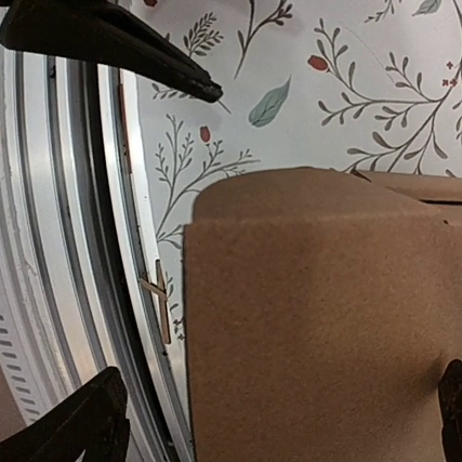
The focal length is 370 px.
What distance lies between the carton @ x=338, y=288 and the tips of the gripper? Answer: 3.8 centimeters
